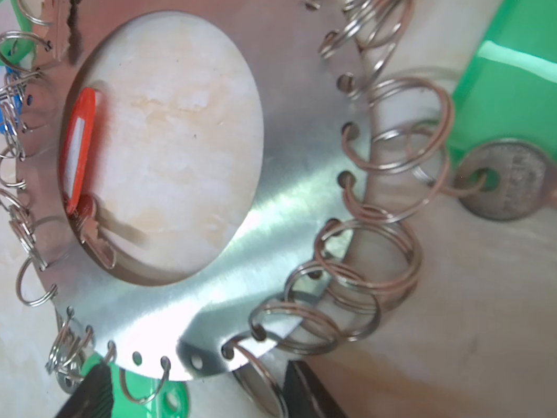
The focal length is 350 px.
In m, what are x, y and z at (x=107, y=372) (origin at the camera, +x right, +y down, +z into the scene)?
(-0.044, 0.040, 0.087)

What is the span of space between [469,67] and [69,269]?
135mm

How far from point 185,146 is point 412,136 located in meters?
0.07

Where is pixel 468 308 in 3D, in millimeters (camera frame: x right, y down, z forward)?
(40, 20, 92)

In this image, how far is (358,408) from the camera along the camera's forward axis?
0.331 feet

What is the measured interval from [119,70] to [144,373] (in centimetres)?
10.2

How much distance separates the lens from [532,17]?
0.08m

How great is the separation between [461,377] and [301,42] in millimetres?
85

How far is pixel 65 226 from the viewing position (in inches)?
4.86

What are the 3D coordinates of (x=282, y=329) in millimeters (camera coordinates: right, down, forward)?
(0, 30, 102)

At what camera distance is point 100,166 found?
12.8 cm

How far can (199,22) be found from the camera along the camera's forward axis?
11.1 centimetres

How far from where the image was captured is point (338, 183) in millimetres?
98

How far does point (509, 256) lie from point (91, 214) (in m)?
0.12

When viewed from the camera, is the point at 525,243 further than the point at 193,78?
No

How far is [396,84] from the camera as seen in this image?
0.308ft

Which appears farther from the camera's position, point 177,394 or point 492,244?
point 177,394

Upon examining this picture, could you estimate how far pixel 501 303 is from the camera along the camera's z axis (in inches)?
3.56

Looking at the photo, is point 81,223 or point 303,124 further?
point 81,223

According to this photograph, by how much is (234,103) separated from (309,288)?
0.181 feet

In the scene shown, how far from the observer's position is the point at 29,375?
14.6 centimetres
